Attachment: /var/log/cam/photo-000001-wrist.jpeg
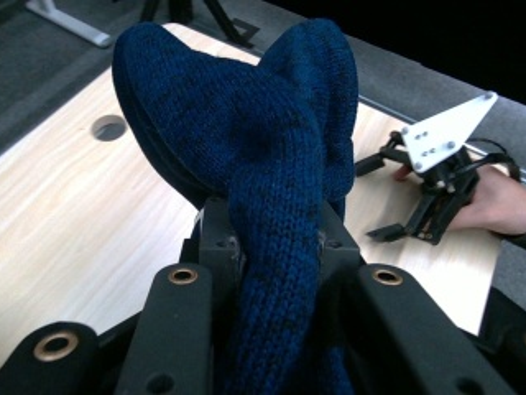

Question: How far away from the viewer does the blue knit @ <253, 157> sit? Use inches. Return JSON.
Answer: {"estimate_in": 3.8}

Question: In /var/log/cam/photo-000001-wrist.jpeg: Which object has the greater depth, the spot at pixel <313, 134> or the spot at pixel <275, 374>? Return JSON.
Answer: {"estimate": "spot at pixel <313, 134>"}

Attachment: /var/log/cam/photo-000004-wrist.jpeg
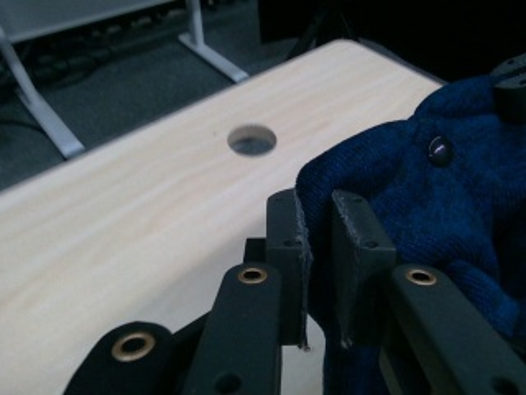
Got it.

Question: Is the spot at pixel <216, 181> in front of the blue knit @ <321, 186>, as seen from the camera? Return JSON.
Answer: {"estimate": false}

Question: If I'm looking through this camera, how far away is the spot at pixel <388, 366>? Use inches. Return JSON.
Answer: {"estimate_in": 2.7}

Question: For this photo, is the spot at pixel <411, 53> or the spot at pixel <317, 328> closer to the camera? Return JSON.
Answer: {"estimate": "spot at pixel <317, 328>"}

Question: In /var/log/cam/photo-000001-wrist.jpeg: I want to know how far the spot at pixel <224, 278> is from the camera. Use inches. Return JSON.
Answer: {"estimate_in": 3.2}

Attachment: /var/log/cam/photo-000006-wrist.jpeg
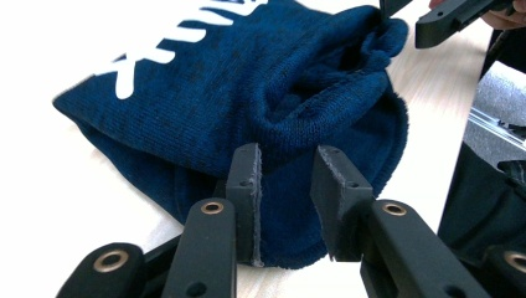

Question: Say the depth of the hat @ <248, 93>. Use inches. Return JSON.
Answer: {"estimate_in": 5.5}

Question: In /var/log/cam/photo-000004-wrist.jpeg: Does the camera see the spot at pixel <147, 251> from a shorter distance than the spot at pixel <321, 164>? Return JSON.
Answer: {"estimate": false}

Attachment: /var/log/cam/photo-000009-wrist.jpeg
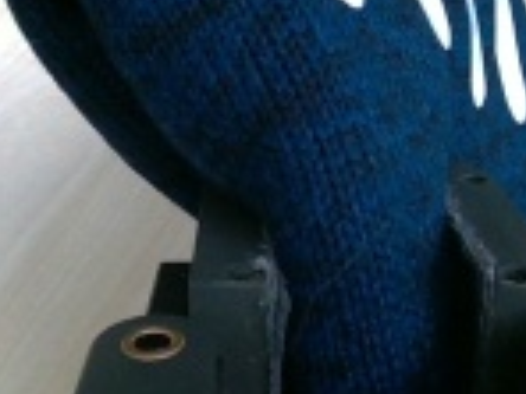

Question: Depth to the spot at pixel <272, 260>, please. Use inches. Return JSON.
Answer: {"estimate_in": 3.3}

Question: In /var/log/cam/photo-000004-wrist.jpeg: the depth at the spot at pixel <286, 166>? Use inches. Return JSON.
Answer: {"estimate_in": 13.4}

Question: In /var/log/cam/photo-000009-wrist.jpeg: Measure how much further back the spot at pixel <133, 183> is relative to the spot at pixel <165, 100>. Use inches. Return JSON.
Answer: {"estimate_in": 7.0}

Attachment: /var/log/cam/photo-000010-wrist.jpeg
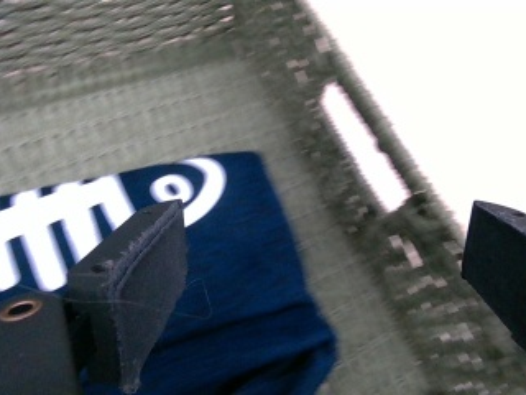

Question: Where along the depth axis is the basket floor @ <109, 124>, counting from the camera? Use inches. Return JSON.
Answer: {"estimate_in": 11.1}

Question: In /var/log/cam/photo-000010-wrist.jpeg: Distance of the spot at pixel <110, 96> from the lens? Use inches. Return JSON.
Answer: {"estimate_in": 11.5}

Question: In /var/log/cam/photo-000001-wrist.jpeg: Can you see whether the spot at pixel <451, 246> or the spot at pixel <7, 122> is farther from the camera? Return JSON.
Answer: {"estimate": "spot at pixel <7, 122>"}

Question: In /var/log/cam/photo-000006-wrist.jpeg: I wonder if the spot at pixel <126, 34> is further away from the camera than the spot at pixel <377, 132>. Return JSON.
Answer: {"estimate": true}

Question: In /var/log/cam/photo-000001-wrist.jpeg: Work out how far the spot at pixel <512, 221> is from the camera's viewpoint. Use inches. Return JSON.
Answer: {"estimate_in": 15.9}

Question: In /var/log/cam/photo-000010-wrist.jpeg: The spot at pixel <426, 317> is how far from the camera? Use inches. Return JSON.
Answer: {"estimate_in": 7.4}

